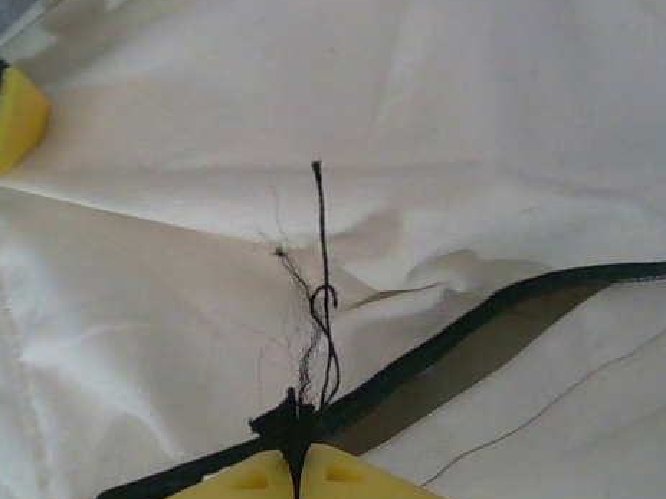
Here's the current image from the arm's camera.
What's the distance from my viewpoint to the zipper near (475, 321)?
=> I'd say 180 mm.
Find the depth of the point at (507, 232).
=> 181 mm from the camera.
Range to the point at (419, 440)?
=> Its depth is about 179 mm.
Guess how far the point at (560, 216) is from the lens.
=> Looks like 181 mm.
Give an estimate of the distance between the point at (560, 216) and the zipper near (475, 321).
=> Close to 42 mm.
